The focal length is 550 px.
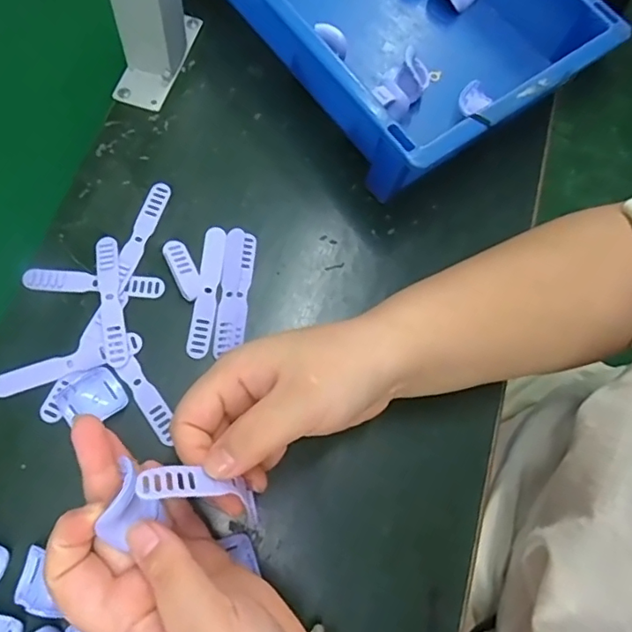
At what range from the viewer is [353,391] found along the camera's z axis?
0.879 ft

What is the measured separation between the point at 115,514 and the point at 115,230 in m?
0.215

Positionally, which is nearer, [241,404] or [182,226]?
[241,404]

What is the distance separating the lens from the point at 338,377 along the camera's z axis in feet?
0.872

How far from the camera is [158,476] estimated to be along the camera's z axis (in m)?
0.240

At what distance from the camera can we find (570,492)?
28.8 centimetres

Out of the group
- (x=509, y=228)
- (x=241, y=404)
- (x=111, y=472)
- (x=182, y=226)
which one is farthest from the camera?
(x=509, y=228)

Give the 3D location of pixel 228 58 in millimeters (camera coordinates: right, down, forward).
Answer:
(-73, -212, 440)

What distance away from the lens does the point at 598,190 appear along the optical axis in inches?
55.33

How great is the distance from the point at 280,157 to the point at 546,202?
46.81 inches

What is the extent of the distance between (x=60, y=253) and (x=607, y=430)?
0.347m

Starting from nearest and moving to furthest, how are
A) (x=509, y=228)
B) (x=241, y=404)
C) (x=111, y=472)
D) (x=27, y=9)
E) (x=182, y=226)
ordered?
(x=111, y=472) < (x=241, y=404) < (x=182, y=226) < (x=509, y=228) < (x=27, y=9)

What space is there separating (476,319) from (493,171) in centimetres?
17.3

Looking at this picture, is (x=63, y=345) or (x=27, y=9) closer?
(x=63, y=345)

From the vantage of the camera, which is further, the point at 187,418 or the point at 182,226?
the point at 182,226

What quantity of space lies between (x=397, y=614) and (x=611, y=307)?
8.75 inches

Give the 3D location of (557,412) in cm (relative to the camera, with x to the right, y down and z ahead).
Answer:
(18.4, 7.4, 44.5)

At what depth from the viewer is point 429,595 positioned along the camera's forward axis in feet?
1.115

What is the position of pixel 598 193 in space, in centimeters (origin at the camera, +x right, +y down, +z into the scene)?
(69.1, -30.7, 141.5)

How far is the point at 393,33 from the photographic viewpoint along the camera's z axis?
0.451m

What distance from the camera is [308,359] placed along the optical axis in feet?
0.882

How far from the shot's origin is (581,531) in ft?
0.855

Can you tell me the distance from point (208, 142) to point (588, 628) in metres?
0.371
